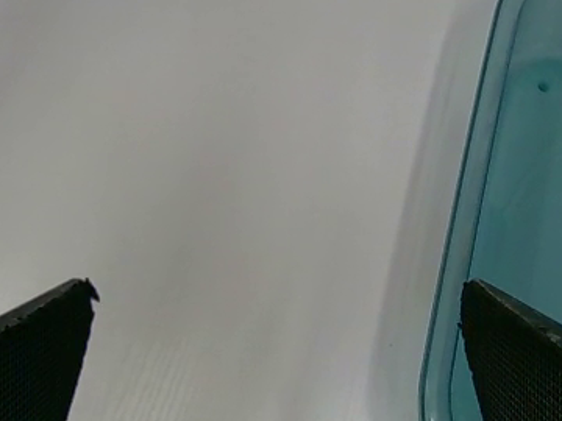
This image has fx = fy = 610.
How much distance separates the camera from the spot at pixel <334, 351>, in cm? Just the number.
37.9

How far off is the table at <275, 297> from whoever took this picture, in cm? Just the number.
38.8

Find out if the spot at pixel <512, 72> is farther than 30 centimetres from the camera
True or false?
true

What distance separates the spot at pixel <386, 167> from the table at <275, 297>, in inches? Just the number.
4.6

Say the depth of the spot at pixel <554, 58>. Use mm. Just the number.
437

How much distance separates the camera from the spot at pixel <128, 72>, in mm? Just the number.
436

